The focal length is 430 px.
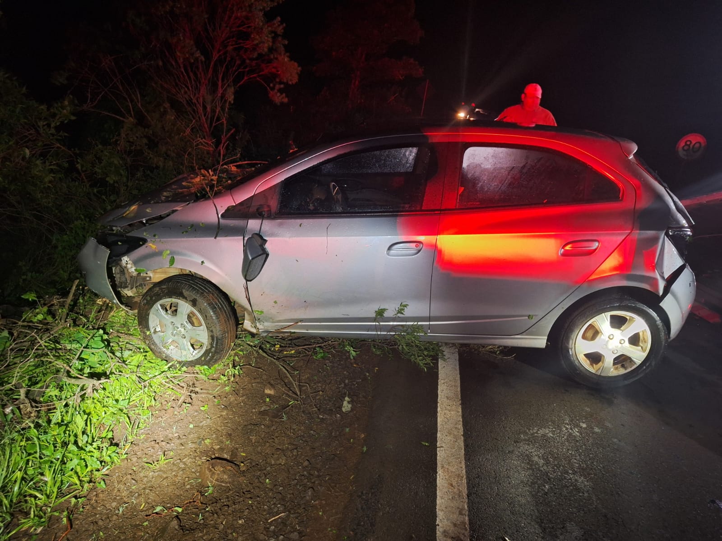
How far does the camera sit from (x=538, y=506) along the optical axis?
2162 millimetres

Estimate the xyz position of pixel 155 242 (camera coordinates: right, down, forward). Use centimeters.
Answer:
(-142, -19, 295)

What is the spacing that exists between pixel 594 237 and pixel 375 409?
5.92 feet

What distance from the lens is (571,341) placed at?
3.01 metres

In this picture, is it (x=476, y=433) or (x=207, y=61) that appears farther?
(x=207, y=61)

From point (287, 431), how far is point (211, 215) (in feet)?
4.93

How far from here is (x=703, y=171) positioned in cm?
1248

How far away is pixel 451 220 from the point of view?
2750 millimetres

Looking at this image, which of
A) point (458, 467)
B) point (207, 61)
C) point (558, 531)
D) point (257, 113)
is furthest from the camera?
point (257, 113)

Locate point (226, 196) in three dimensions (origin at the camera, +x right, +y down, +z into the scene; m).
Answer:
(-0.91, -0.50, 2.89)

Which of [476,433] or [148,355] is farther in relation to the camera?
[148,355]

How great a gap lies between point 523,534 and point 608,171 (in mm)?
2200

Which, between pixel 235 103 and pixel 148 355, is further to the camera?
pixel 235 103

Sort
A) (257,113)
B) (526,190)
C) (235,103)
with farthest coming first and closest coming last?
(257,113)
(235,103)
(526,190)

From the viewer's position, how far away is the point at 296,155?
9.70 feet

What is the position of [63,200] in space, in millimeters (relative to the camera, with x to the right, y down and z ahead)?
(-3708, -870, 5316)

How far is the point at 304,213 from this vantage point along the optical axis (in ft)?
9.46

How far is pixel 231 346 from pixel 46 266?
9.32 ft

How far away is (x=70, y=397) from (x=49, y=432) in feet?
0.74

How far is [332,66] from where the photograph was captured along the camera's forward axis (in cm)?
1576

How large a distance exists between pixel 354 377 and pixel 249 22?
19.9 ft

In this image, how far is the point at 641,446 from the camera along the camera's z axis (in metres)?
2.56

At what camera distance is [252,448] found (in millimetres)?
2473
